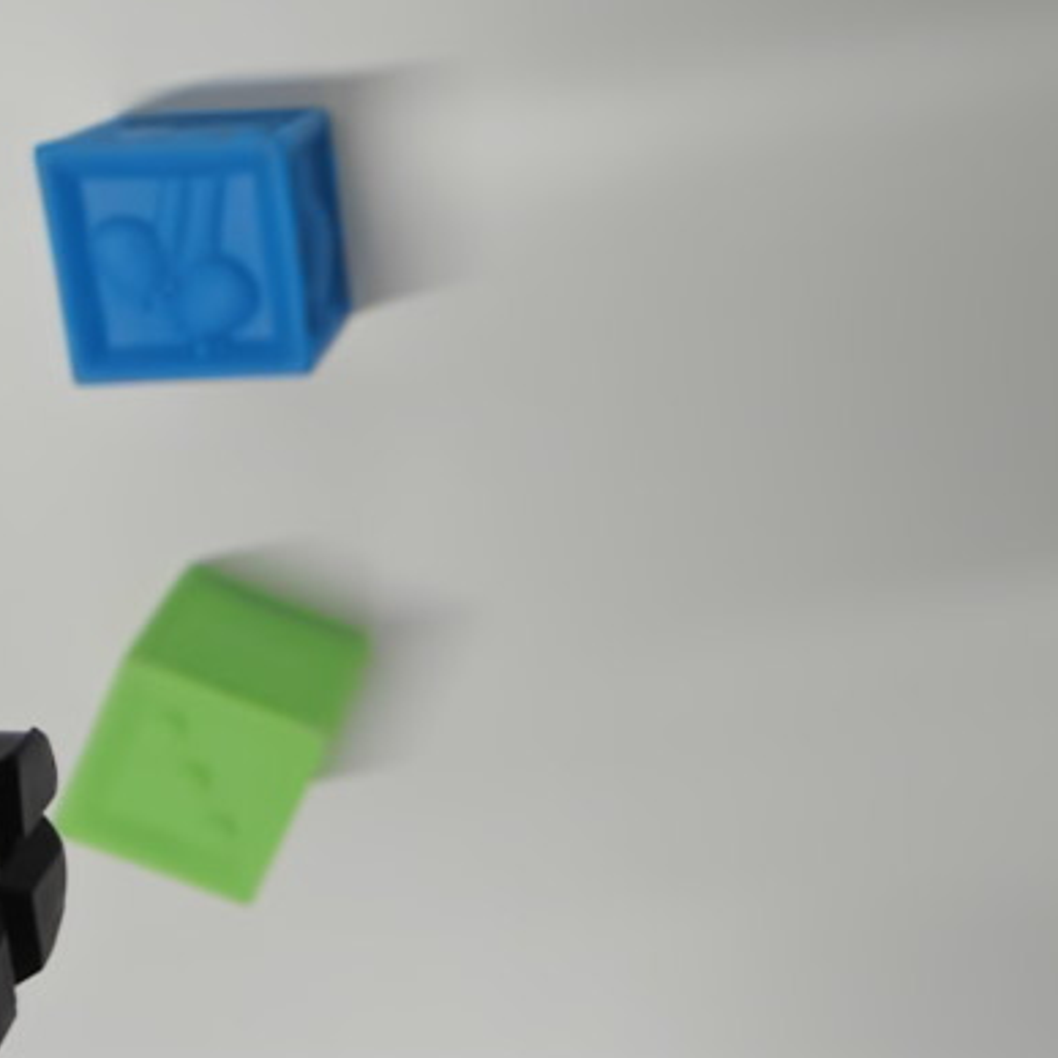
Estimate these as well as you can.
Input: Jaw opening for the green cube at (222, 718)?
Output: 53 mm
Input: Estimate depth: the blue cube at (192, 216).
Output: 305 mm
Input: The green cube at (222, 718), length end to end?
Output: 74 mm
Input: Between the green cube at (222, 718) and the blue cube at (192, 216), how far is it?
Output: 123 mm
